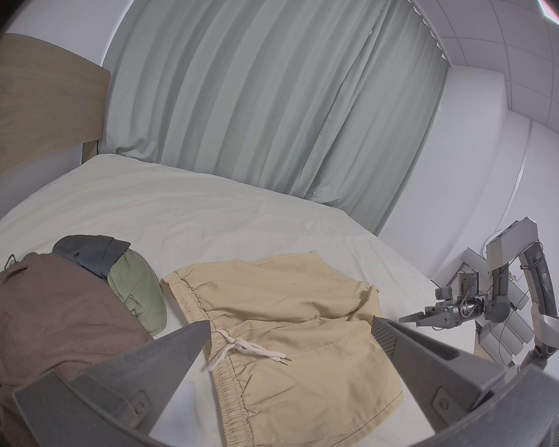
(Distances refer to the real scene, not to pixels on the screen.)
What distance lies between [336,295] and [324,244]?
0.336 metres

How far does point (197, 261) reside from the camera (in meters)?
0.352

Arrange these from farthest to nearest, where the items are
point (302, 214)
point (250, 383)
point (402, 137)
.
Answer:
point (402, 137) → point (302, 214) → point (250, 383)

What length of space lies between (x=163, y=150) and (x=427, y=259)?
274.2 cm

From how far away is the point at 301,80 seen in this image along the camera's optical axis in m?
0.965

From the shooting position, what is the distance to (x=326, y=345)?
0.840 ft

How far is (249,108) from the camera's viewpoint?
967 millimetres

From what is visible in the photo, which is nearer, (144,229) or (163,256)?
(163,256)

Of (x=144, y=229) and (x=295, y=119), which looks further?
(x=295, y=119)

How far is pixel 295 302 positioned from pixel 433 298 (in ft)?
2.658

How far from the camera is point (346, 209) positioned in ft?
5.623

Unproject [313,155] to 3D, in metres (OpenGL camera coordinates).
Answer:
(0.251, 0.523, -1.261)

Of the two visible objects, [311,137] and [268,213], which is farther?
[311,137]

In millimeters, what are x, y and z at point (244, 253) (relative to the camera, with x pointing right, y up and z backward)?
(-92, -77, -447)

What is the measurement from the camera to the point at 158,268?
28.7 cm

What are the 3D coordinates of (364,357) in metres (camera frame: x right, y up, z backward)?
(0.164, -0.257, -0.254)

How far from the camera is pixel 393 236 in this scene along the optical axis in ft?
6.272

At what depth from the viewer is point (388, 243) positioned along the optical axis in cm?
194.7

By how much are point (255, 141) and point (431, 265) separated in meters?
2.331

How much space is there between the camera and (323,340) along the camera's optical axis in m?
0.257

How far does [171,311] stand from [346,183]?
1.592 metres

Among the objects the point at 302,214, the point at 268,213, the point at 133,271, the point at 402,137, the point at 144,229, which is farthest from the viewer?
the point at 402,137

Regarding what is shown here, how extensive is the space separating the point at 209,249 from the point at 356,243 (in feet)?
2.522
